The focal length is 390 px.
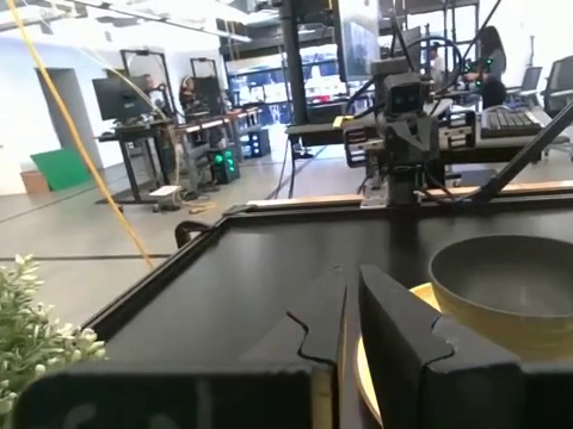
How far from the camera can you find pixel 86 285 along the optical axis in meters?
2.78

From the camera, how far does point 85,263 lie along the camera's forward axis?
3.19 m

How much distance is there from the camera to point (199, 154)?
15.827ft

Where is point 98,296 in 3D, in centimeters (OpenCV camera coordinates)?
(-121.3, 53.1, 259.7)

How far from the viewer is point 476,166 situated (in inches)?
38.50

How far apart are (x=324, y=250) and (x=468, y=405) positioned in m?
0.58

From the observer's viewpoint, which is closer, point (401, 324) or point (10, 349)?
point (401, 324)

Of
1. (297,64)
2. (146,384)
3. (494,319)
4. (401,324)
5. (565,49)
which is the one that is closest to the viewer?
(146,384)

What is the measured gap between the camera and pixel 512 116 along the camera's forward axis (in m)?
1.09

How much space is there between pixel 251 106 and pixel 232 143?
0.54m

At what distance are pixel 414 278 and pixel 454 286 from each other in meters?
0.14

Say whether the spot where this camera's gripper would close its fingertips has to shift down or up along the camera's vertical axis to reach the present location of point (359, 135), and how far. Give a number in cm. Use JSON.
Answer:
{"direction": "up", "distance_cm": 13.2}

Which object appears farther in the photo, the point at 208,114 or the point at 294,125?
the point at 208,114

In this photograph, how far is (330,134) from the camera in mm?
1168

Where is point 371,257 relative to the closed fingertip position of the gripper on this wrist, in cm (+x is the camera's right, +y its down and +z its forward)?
(10.9, 4.5, 46.2)

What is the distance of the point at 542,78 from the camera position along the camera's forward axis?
12.275 ft

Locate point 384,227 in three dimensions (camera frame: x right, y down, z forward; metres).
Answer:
(0.176, 0.022, 0.677)

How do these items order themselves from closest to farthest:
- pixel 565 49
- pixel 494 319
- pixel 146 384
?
pixel 146 384 → pixel 494 319 → pixel 565 49

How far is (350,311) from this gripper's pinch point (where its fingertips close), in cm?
35.5

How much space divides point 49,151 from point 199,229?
247.33 inches

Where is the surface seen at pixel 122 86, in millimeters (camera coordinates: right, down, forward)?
(-1686, -1327, 4136)

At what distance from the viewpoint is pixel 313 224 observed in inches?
29.66

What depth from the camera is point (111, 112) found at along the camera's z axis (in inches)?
162.41

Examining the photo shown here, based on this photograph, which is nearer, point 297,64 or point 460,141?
point 460,141

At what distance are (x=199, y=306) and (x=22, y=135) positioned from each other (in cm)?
669.7

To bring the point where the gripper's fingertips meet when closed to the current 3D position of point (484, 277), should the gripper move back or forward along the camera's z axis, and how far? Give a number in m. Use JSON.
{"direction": "forward", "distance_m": 0.256}

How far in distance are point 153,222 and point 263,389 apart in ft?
13.53
